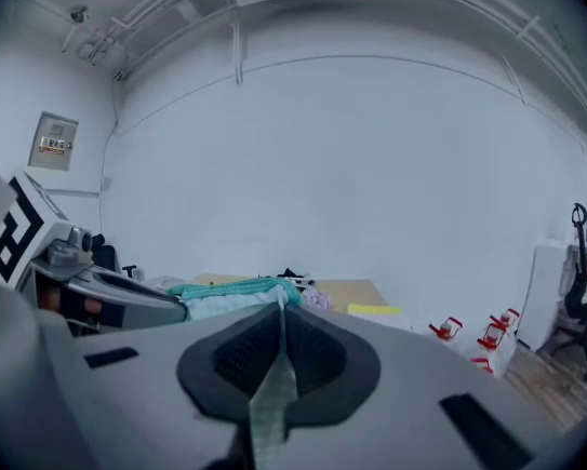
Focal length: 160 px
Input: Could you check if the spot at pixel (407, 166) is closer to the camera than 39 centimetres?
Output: No.
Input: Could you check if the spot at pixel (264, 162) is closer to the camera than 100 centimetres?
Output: Yes.
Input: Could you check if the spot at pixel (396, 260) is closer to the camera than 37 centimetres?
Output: No.
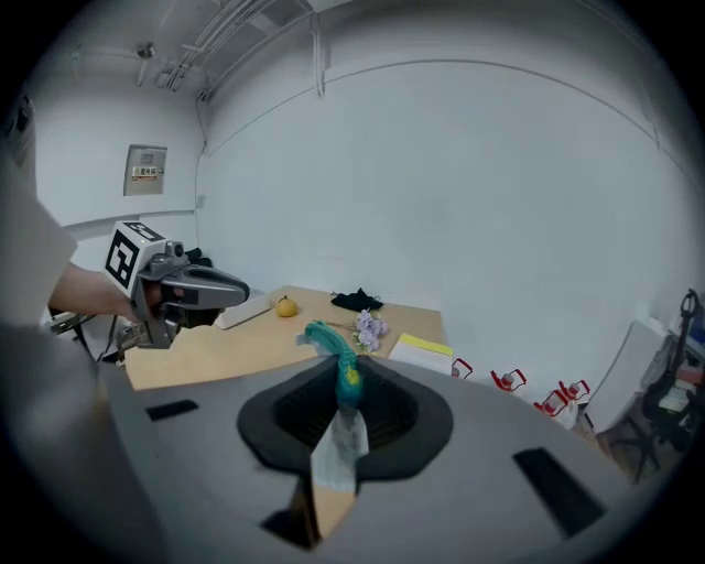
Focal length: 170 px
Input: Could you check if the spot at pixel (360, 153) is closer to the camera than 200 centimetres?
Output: Yes.
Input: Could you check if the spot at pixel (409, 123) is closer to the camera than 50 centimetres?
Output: No.
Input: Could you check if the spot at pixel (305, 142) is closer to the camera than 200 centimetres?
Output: Yes.
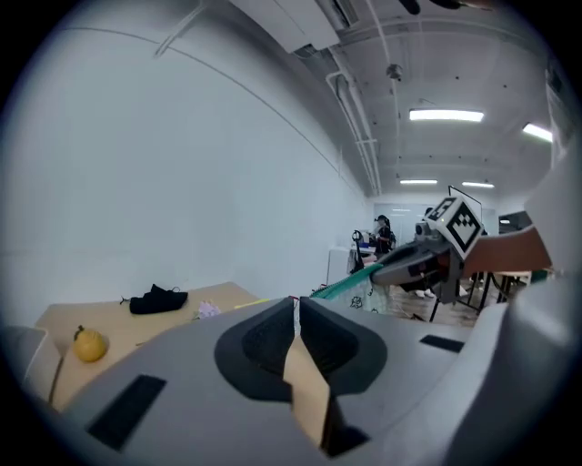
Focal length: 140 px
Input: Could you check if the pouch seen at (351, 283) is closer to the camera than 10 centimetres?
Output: No.
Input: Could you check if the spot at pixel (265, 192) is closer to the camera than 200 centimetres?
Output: Yes.
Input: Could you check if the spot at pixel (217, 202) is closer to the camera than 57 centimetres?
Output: No.
